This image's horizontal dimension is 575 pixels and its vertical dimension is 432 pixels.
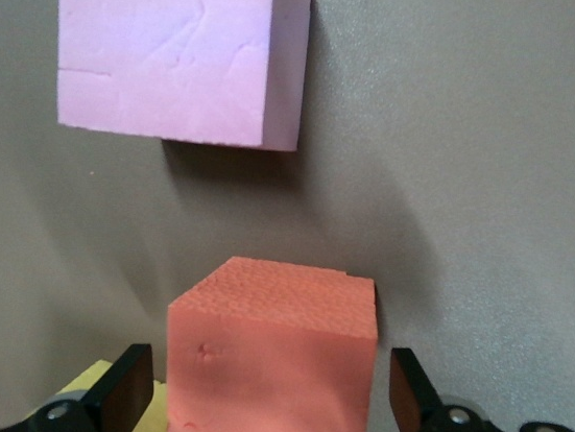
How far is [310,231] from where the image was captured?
0.544 feet

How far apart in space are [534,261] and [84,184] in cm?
19.1

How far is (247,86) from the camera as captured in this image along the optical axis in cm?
10.3

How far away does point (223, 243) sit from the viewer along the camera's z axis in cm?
17.3

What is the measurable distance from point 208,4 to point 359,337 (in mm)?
94

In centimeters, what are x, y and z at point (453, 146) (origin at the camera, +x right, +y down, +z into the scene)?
(6.3, -2.6, 15.1)

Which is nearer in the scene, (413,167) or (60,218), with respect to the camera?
(413,167)

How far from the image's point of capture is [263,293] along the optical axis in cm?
13.2

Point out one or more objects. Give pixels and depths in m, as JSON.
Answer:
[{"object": "pink block", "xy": [174, 49], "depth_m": 0.105}]

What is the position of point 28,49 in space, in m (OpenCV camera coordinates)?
(-0.114, -0.073, 0.179)

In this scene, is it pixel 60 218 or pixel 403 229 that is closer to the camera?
pixel 403 229

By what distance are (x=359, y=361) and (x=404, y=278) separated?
6.2 centimetres

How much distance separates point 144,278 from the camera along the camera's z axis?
18.3 cm

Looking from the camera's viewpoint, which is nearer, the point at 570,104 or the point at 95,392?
the point at 95,392

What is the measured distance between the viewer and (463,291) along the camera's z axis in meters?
0.16

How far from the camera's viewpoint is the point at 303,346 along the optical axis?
4.31 inches

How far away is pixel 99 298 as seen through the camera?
7.43 inches

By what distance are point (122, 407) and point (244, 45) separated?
0.11 m
